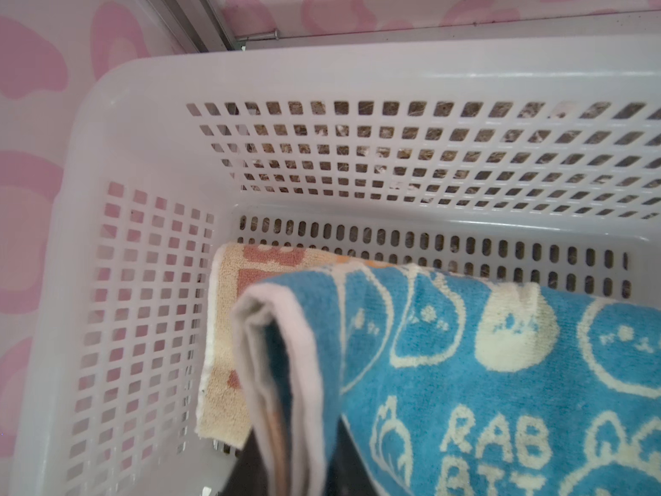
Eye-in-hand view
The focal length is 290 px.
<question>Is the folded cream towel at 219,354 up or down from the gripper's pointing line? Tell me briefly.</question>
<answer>It's down in the gripper's frame.</answer>
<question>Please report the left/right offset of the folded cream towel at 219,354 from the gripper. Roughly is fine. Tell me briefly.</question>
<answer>Around 48 mm to the left.</answer>
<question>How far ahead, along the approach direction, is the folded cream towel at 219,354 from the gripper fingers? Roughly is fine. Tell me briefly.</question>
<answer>It's 78 mm.</answer>
